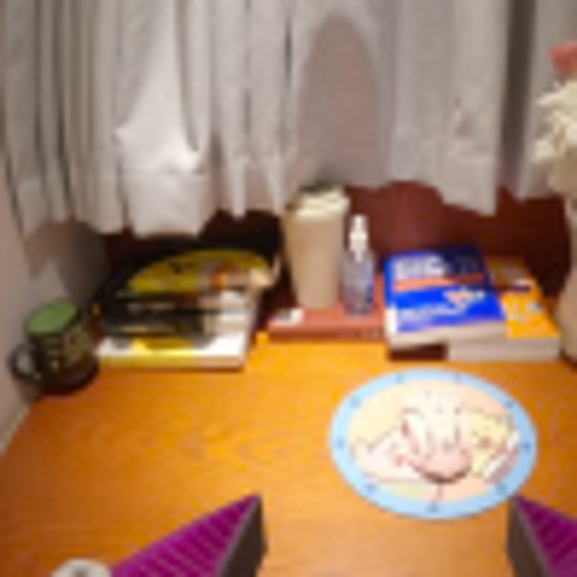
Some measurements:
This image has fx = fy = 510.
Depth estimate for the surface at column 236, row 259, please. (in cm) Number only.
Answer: 71.0
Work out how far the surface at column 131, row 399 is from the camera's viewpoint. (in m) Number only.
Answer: 0.617
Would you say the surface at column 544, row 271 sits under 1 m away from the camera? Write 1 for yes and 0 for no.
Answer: 1
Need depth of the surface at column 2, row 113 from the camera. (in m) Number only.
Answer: 0.541
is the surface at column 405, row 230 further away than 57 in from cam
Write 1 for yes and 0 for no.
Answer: 0
